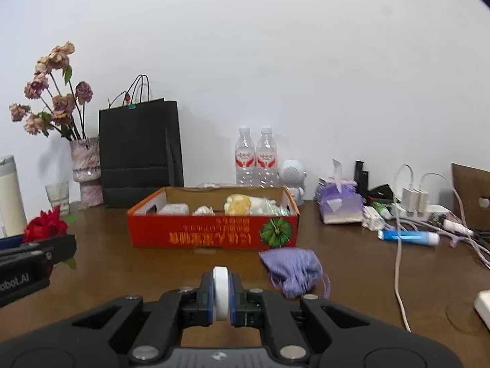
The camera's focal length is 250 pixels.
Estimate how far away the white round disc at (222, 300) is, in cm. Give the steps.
Actual span ≈ 2.7 cm
Edge pixels: (221, 266), (223, 320)
Span in the image = √((223 - 221)² + (320 - 266)²) = 54 px
Distance = focal length · actual span / span in the image = 250 · 2.7 / 54 = 12.5 cm
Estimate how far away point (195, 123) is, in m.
0.762
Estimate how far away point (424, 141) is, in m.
0.627
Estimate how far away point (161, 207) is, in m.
0.646
